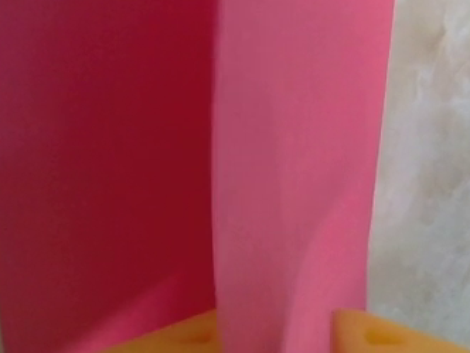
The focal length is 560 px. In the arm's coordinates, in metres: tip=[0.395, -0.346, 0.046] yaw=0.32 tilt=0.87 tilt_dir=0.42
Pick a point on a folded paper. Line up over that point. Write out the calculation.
Folded paper: pixel (296, 71)
Spot straight below the gripper: (196, 277)
Error right in the picture ≈ 0.029 m
Error up in the picture ≈ 0.035 m
Picture right, in the arm's axes = (cos(yaw), sin(yaw)) = (cos(0.32), sin(0.32)) = (0.949, 0.315)
Picture up, in the arm's axes = (-sin(yaw), cos(yaw)) = (-0.315, 0.949)
Move = error right × picture right + error up × picture up = 0.029 × (0.949, 0.315) + 0.035 × (-0.315, 0.949) = (0.016, 0.042) m
Goal = tip + move = (0.395, -0.346) + (0.016, 0.042) = (0.411, -0.304) m
Distance to move = √(0.016² + 0.042²) = 0.045 m
Already lined up (within 0.02 m)? 0.045 ≥ 0.02, so no
